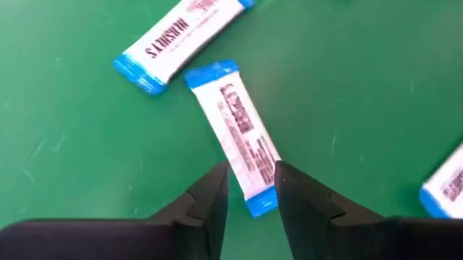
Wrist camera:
Measured only along the gripper's pointing direction, how far away from the fingertips is the white-and-blue bar? I need it in cm. Digits only. 3.1
How should I move — left/right, up/down — so the gripper aims at the white-and-blue bar? I need it in cm. Digits only. Use signs: + is right and down. (-0.9, -0.8)
